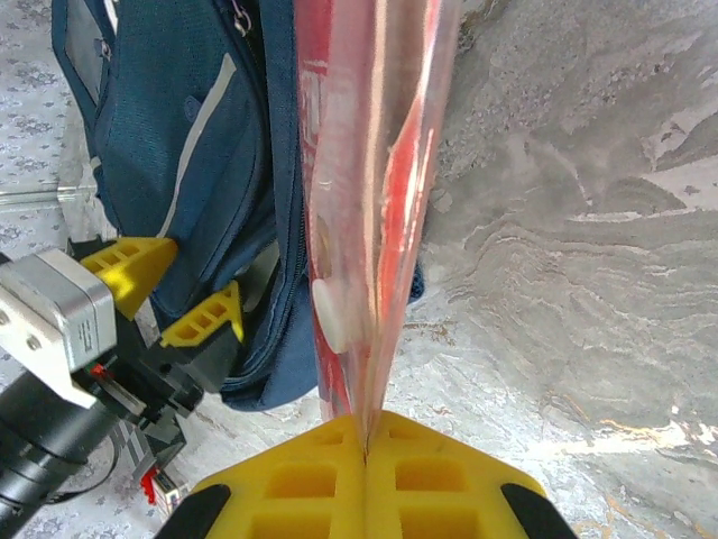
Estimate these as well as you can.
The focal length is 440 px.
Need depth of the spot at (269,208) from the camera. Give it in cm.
22.5 cm
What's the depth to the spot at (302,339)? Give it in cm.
23.3 cm
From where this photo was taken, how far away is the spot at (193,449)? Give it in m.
0.581 m
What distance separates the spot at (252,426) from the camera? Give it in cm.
43.2 cm
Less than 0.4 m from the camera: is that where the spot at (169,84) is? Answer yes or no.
yes
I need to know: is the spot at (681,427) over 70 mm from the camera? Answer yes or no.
yes
